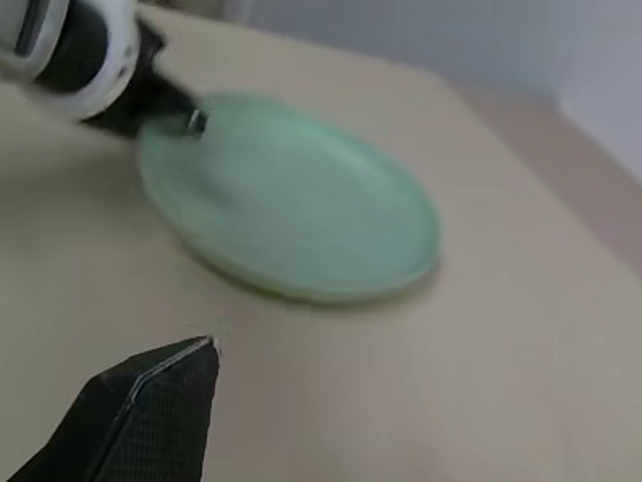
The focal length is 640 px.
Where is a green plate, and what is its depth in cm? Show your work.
Position in the image: (282, 199)
Endpoints: (143, 136), (428, 270)
Apparent size = sqrt((428 - 143)^2 + (270 - 136)^2) = 315 px
Real size ≈ 19.4 cm
Distance = focal length * real size / apparent size = 640 * 19.4 / 315 = 39.4 cm
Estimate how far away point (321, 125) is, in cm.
51.4
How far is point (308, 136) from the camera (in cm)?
49.7
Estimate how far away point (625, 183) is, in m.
0.728
